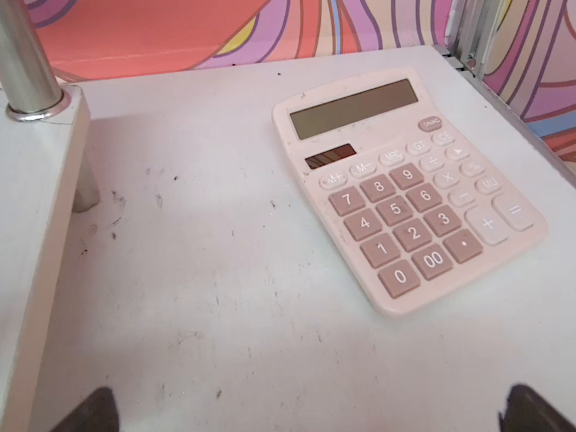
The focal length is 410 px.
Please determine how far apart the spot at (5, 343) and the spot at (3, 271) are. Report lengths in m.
0.032 metres
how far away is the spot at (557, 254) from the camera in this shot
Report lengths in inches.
9.4 inches
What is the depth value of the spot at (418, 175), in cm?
25.5 centimetres
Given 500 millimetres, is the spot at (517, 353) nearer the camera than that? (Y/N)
Y
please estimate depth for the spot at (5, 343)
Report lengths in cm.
13.8 centimetres
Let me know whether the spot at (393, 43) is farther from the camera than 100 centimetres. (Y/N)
N
